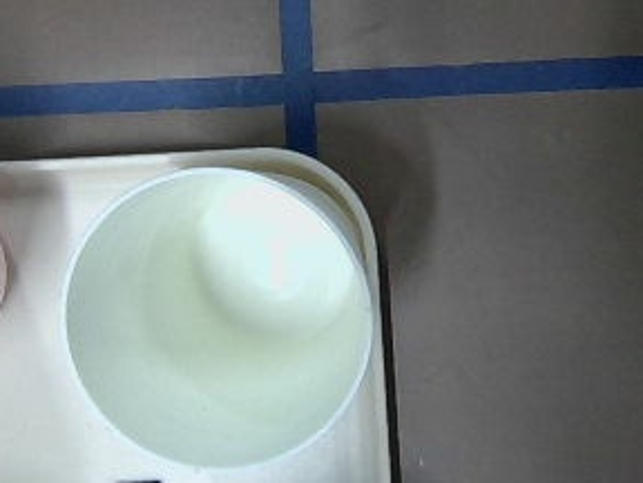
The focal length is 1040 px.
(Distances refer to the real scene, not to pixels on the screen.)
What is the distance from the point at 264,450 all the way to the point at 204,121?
0.375ft

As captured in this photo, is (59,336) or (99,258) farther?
(59,336)

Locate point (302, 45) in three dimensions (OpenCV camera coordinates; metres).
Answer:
(-0.006, -0.063, 0.330)

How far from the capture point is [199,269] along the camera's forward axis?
1.128 feet

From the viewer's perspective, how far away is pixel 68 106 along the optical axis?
13.50 inches

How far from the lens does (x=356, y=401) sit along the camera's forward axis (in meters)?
0.35

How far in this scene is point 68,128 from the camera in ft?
1.13

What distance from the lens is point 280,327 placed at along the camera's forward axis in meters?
0.34

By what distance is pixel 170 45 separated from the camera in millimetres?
335

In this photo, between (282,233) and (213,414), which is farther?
(282,233)

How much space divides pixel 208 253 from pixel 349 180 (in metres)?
0.05

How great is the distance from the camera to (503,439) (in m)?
0.34

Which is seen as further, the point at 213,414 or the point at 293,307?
the point at 293,307

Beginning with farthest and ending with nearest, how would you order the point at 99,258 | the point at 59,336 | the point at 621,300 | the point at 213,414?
the point at 59,336 → the point at 621,300 → the point at 213,414 → the point at 99,258

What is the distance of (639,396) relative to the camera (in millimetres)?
336

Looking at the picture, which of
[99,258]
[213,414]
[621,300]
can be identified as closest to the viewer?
[99,258]

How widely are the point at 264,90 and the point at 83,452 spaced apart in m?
0.14

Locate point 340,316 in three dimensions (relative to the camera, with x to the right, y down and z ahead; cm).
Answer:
(0.6, 2.4, 33.9)

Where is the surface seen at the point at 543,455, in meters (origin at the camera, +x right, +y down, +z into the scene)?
(0.073, 0.070, 0.343)

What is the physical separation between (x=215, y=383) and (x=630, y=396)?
133 mm

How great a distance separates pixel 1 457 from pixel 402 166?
0.17 metres

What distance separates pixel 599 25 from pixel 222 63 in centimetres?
12.2

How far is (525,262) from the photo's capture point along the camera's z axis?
333mm
